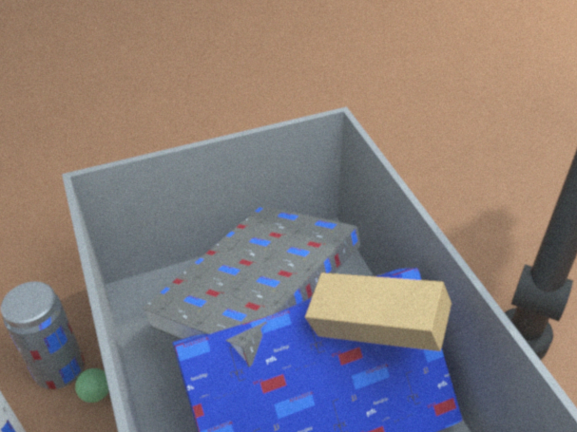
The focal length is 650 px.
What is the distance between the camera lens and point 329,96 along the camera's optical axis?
133.9 centimetres

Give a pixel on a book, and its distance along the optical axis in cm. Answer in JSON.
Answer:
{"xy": [253, 276], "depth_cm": 81.5}

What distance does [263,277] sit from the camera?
2.654 feet

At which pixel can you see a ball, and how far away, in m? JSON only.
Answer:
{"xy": [92, 385], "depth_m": 0.832}

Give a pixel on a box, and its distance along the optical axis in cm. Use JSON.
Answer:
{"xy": [380, 310], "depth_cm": 68.1}

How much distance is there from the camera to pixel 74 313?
95.9 cm

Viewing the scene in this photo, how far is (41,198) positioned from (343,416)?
669 mm

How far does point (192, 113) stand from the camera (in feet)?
4.26

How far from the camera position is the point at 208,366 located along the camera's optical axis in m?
0.72

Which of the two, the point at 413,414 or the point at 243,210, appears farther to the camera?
the point at 243,210

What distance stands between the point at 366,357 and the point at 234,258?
0.22m

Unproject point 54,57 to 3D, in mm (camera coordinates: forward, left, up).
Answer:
(1448, 512, 348)

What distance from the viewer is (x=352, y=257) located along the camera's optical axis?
102.4 centimetres

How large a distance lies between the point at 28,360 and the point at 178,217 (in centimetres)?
27.3

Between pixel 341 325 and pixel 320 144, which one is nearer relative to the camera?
pixel 341 325

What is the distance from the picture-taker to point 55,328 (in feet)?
2.62

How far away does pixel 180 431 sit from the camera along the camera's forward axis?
825 millimetres

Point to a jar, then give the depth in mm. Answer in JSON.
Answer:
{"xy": [43, 334], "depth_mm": 788}

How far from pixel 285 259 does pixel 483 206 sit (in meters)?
0.44

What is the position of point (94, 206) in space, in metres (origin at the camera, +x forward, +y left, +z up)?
(0.885, 0.260, 0.013)
